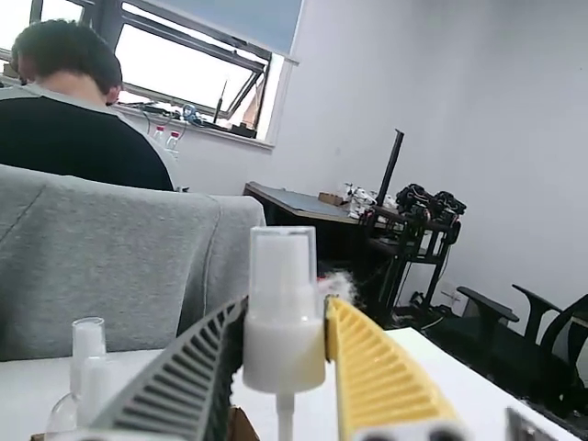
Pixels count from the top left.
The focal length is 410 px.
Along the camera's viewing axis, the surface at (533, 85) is 200.4 centimetres out.
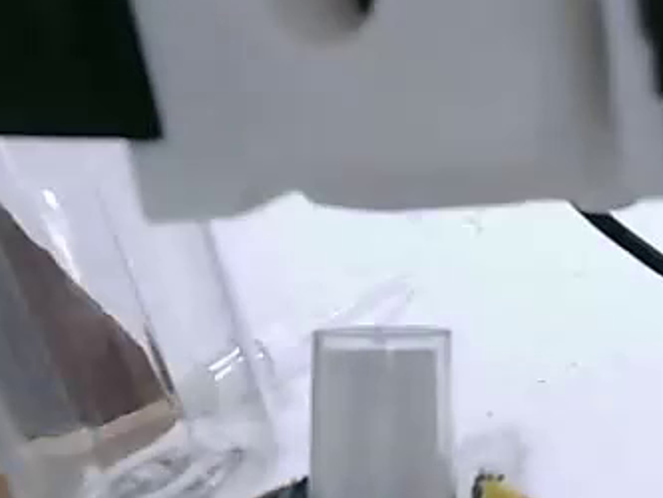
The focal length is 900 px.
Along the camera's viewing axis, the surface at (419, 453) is 11.1 centimetres out.
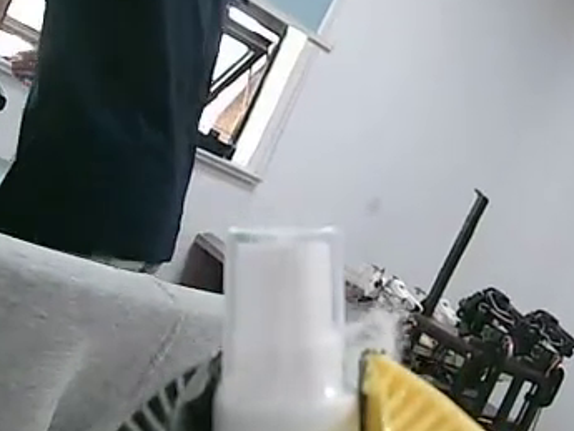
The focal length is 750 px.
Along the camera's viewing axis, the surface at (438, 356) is 168.1 centimetres out.
